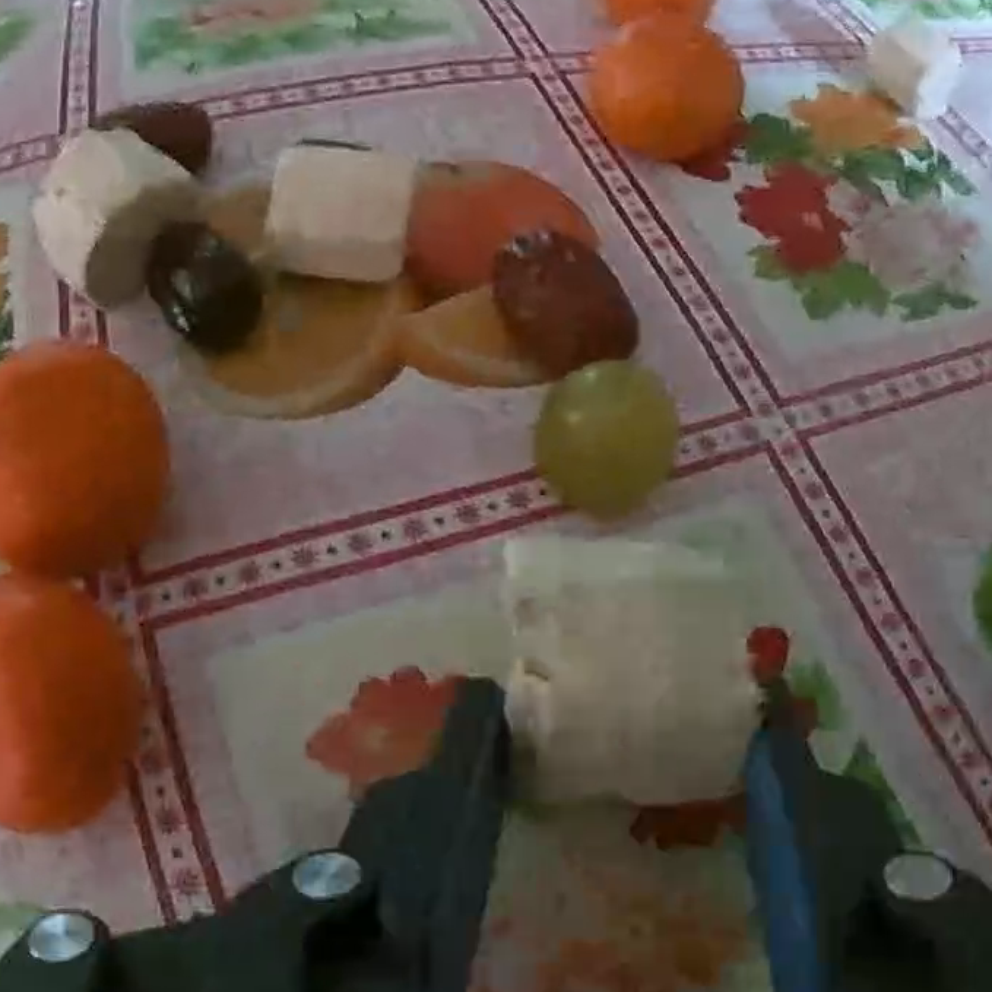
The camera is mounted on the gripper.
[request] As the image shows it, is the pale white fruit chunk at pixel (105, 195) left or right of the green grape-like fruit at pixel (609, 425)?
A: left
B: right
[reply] A
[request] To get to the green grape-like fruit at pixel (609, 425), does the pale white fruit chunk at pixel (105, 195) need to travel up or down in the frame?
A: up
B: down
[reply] B
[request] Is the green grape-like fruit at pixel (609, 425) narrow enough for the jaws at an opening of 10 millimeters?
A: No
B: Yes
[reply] A
